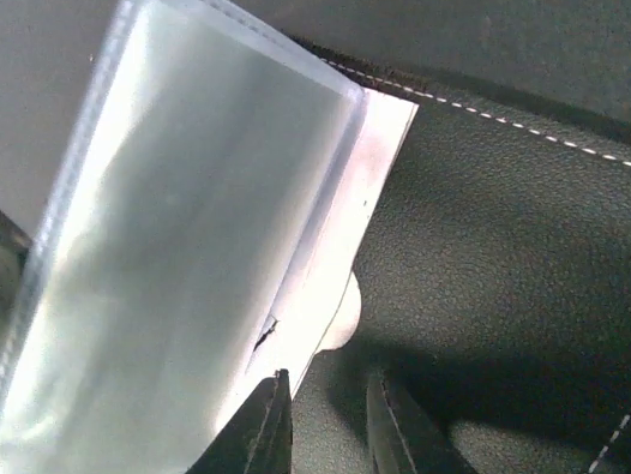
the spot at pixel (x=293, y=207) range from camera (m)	0.103
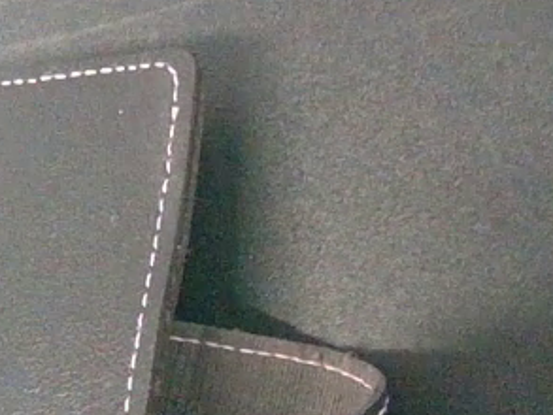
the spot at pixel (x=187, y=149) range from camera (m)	0.113
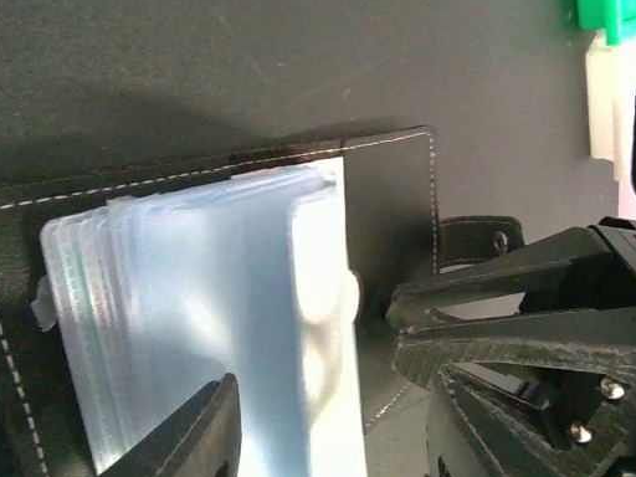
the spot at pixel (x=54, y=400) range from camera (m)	0.095
